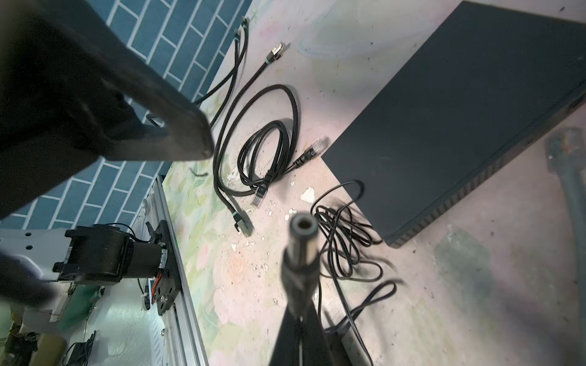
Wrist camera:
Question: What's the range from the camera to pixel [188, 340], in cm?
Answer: Around 31.5 cm.

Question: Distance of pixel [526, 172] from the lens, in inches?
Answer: Its depth is about 5.2 in.

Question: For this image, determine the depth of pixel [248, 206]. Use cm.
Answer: Approximately 30.7 cm.

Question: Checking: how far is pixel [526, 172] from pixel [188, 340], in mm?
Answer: The distance is about 428 mm.

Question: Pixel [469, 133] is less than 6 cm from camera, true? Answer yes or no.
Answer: no

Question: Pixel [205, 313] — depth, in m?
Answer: Roughly 0.308 m.

